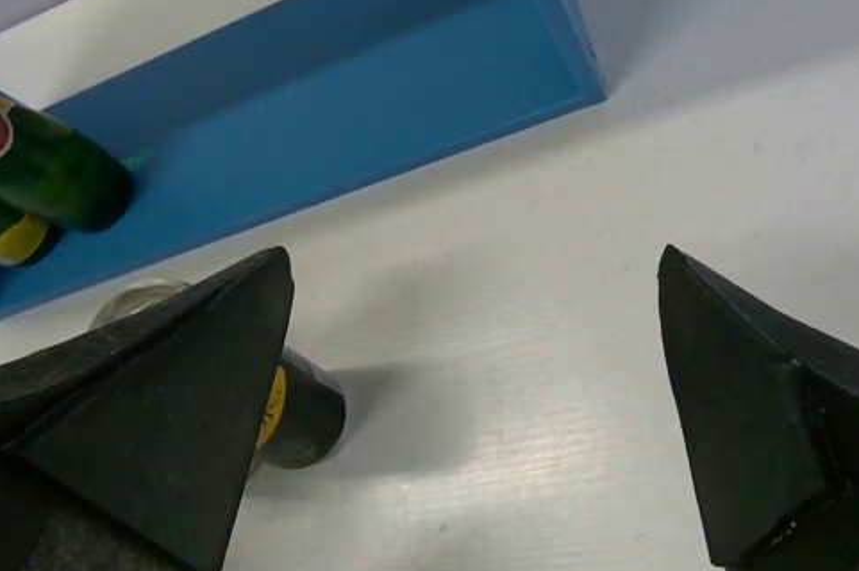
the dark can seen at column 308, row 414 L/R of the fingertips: left
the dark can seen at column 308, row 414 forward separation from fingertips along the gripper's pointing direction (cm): 5.5
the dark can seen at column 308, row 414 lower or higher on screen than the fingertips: lower
